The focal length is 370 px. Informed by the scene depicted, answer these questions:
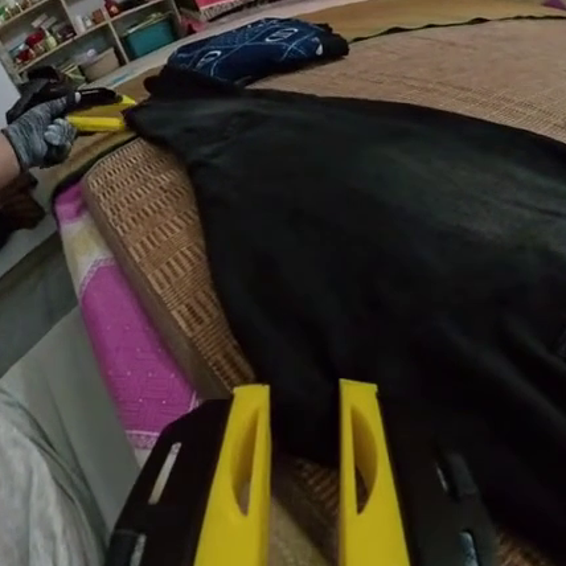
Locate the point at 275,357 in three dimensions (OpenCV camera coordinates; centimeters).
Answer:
(-0.4, 4.2, 21.2)

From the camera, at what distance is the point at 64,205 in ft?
1.85

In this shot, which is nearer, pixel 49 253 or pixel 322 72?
pixel 322 72

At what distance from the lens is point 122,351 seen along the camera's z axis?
279mm

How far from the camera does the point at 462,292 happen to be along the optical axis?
0.666 feet

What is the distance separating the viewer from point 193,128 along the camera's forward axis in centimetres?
51.2

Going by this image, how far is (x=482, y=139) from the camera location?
1.109ft

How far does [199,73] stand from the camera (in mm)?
683

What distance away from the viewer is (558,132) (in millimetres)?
352

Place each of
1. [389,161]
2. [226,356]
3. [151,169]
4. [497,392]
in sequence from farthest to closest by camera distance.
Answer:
1. [151,169]
2. [389,161]
3. [226,356]
4. [497,392]

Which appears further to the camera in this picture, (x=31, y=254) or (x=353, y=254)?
(x=31, y=254)

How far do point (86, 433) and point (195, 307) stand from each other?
0.855 ft

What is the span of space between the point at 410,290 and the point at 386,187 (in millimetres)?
123

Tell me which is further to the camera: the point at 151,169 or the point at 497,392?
the point at 151,169

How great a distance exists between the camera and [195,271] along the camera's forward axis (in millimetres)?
313

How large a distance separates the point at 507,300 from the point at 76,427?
47.7 centimetres

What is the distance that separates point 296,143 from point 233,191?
0.10 metres

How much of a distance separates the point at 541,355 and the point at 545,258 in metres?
0.08

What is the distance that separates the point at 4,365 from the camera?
171.3 cm

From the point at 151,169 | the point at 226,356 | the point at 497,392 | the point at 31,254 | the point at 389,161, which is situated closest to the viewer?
the point at 497,392

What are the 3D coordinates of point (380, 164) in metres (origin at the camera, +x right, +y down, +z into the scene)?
(0.086, -0.111, 0.335)

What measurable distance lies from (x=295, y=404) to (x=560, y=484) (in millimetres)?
133

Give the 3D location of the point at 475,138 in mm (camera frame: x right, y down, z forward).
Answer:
(186, -155, 342)
